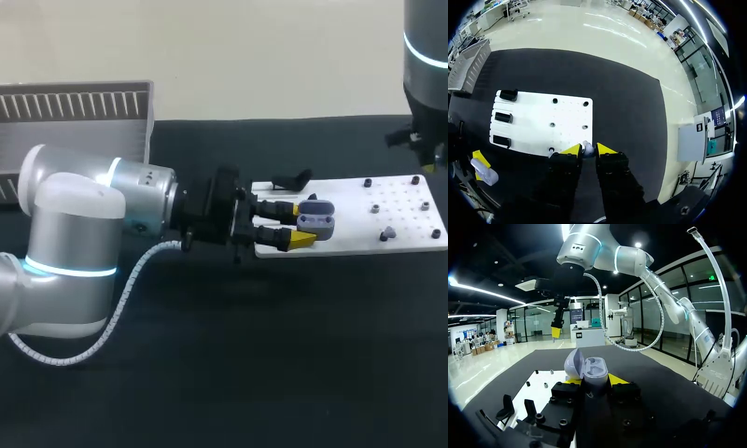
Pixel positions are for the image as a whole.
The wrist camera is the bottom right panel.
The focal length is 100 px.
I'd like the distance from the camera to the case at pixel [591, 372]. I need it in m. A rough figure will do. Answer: 0.11 metres
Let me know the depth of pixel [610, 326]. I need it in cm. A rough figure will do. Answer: 460 centimetres
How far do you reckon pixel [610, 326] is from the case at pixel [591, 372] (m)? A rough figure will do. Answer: 4.55 metres
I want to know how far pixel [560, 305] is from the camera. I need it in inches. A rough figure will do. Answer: 8 inches
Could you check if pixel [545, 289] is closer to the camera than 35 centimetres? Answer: Yes
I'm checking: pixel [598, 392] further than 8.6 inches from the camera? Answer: No
